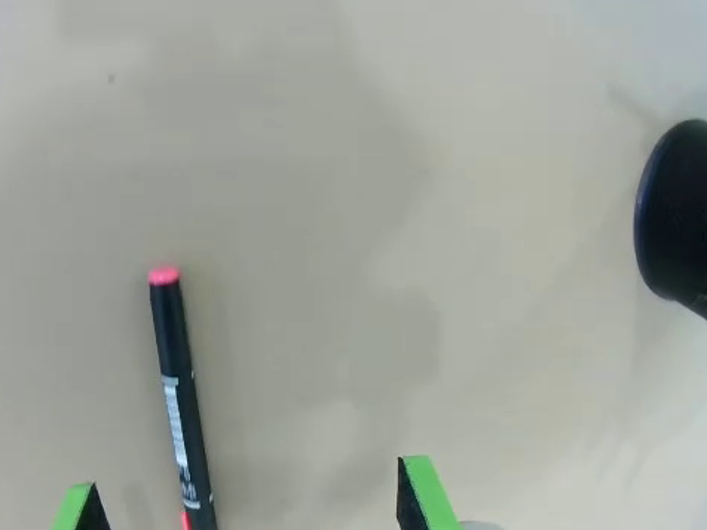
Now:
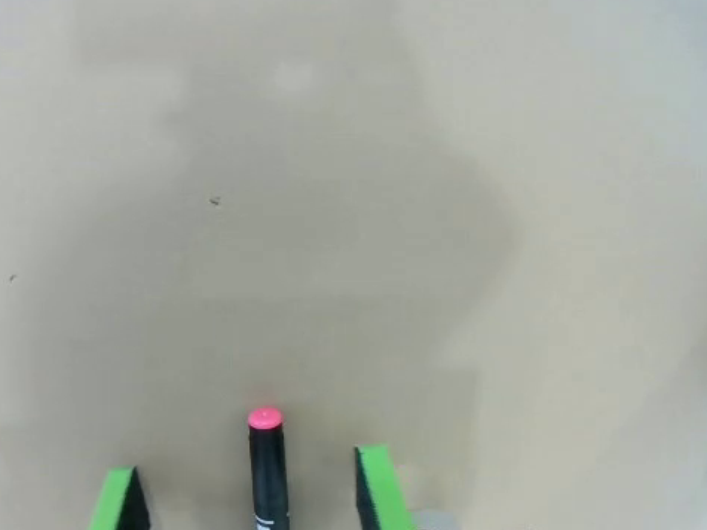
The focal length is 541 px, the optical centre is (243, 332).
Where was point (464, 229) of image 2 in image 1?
[337, 96]
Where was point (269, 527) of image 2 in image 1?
[175, 388]
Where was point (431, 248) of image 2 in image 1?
[306, 114]
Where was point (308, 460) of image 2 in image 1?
[208, 321]
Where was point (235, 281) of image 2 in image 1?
[129, 148]
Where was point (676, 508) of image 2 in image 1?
[605, 399]
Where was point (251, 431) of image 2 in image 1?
[151, 289]
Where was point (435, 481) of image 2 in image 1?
[336, 346]
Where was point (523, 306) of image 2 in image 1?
[404, 169]
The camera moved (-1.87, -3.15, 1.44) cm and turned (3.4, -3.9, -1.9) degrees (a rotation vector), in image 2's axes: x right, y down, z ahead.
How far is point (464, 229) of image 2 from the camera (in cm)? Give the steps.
Match in image 1: (337, 96)
Lens distortion: too large to triangulate
Depth ≈ 13.1 cm
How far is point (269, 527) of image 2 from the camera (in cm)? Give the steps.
Match in image 1: (175, 388)
Lens distortion: too large to triangulate
Depth ≈ 15.3 cm
